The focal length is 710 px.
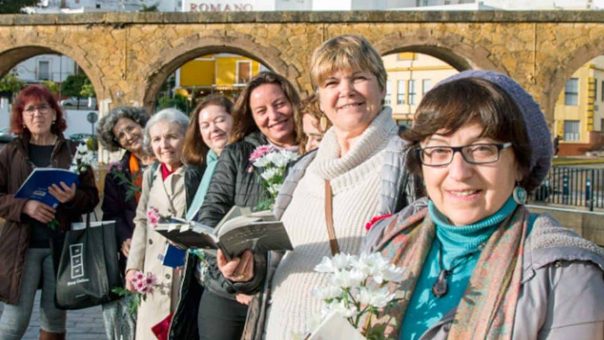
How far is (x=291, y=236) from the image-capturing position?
2.76 meters

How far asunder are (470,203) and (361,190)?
0.89 metres

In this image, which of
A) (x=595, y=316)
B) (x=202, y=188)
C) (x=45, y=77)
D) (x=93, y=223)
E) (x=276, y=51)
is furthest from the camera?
(x=45, y=77)

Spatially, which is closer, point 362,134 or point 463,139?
point 463,139

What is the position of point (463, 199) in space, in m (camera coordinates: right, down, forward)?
(0.40, 0.07, 1.79)

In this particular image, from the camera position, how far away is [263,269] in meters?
2.79

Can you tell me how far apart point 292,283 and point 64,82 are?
205 ft

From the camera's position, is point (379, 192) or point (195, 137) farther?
point (195, 137)

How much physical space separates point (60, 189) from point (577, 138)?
45.3 meters

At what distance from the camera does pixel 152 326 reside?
4279mm

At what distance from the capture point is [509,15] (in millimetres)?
21949

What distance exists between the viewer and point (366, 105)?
2.76 m

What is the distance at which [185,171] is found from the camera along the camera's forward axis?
445 centimetres

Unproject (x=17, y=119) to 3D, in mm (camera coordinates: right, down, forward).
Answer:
(-1878, -334, 4654)

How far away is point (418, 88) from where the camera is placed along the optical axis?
46092mm

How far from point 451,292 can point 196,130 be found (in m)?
2.90

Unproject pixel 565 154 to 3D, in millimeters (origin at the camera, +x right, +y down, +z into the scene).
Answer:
(16124, -922, 44181)

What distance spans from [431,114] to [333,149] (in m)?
1.01

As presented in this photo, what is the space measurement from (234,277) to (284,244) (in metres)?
0.34

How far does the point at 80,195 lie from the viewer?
4.64 meters

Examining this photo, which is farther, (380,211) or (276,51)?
(276,51)

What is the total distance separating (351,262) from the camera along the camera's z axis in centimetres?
172

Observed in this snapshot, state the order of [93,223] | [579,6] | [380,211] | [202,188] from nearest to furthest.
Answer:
[380,211], [202,188], [93,223], [579,6]
